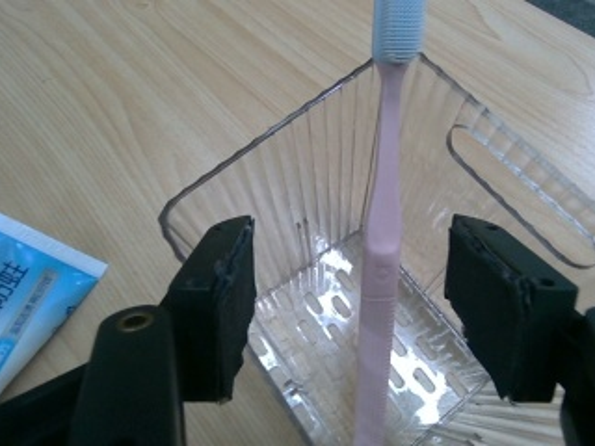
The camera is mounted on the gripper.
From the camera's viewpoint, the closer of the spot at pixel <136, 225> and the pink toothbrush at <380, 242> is the pink toothbrush at <380, 242>.
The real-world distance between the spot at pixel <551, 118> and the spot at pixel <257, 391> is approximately 234 millimetres.
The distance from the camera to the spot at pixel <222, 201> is 124 millimetres.
